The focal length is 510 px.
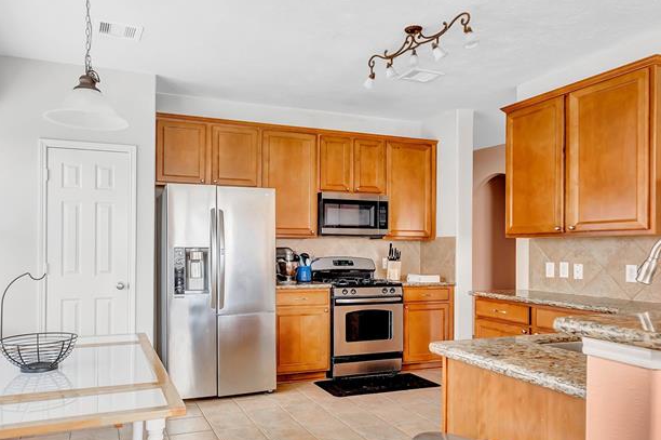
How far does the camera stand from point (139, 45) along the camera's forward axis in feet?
11.2

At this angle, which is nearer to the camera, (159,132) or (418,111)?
(159,132)

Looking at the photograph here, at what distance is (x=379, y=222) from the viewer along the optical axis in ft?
17.4

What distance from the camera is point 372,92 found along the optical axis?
470 cm

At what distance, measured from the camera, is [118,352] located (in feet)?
7.38

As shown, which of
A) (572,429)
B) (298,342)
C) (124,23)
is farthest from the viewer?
(298,342)

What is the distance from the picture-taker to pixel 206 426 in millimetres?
3442

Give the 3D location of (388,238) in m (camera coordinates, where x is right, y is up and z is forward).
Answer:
(0.60, -0.20, 5.50)

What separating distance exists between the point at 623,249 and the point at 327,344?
2499 mm

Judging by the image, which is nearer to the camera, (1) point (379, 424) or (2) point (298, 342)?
(1) point (379, 424)

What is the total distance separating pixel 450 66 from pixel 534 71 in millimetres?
694

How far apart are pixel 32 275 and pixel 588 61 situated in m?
4.31

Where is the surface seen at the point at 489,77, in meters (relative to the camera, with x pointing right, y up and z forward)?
(1.27, 1.15, 4.29)

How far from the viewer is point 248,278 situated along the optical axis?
13.9 feet

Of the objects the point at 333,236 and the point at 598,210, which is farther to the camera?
the point at 333,236

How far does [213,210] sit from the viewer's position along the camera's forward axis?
4094 millimetres

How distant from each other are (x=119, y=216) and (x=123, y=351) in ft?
5.84

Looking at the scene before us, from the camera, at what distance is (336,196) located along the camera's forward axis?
509 centimetres

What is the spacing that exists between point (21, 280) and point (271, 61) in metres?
2.42

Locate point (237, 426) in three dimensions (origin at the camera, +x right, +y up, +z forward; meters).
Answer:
(-0.66, -1.44, 3.46)

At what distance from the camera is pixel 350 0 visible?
2893 millimetres

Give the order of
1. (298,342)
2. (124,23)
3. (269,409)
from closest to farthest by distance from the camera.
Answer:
(124,23) → (269,409) → (298,342)

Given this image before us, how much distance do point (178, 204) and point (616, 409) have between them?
134 inches
